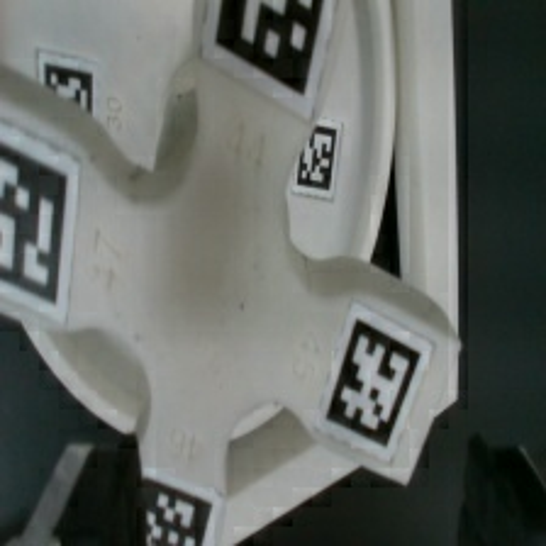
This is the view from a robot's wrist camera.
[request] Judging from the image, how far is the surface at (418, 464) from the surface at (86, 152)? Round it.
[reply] 28 cm
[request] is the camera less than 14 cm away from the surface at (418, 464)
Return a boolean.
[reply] false
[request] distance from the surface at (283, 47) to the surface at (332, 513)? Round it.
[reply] 24 cm
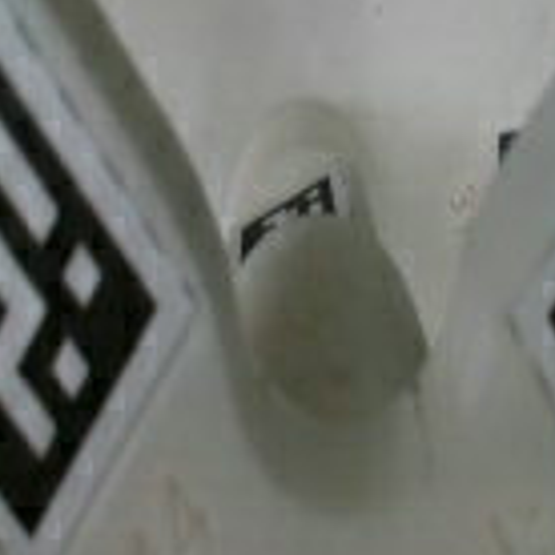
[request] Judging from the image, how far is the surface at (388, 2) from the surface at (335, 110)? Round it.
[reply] 2 cm
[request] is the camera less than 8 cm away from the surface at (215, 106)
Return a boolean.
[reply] false
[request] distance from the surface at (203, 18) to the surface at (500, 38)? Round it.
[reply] 8 cm
